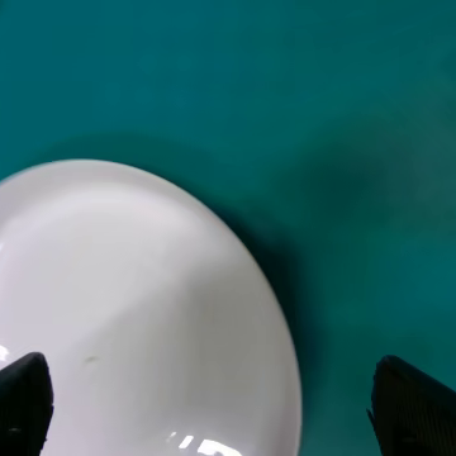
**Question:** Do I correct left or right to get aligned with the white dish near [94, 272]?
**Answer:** left

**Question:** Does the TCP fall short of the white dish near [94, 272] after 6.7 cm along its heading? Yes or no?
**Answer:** yes

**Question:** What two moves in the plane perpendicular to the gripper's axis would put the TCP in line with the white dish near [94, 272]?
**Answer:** left 5.5 cm and down 3.0 cm

